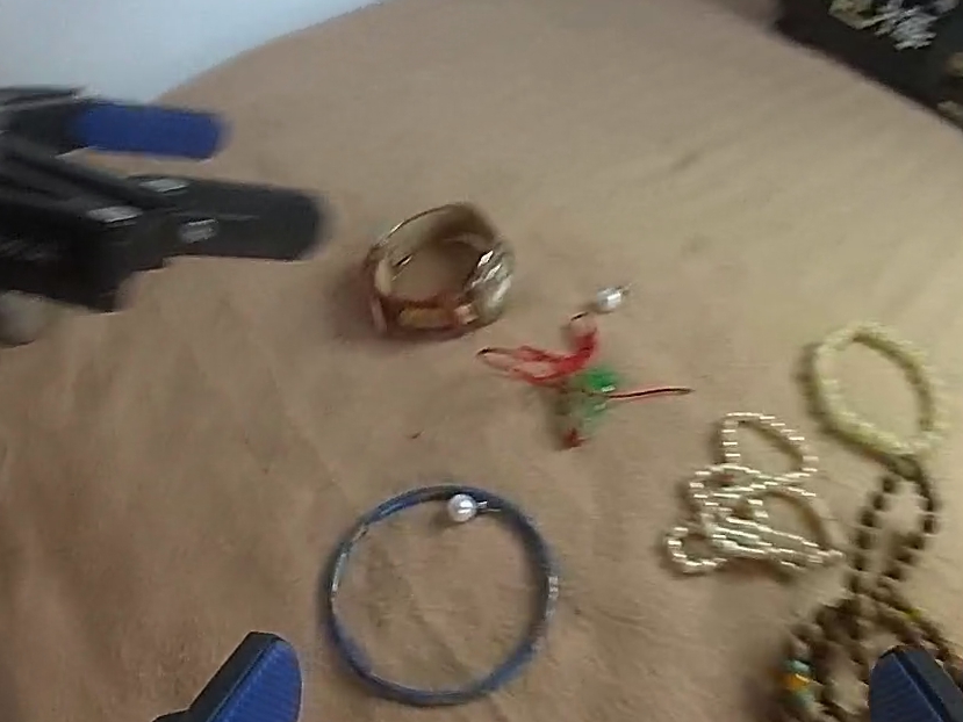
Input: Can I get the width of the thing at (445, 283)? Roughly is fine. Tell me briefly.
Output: 2 inches or so.
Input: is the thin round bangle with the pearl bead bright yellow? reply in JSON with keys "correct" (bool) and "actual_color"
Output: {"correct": false, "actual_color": "blue"}
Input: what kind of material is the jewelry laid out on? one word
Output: Fabric
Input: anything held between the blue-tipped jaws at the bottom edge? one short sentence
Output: No, the jaws are open and not holding anything.
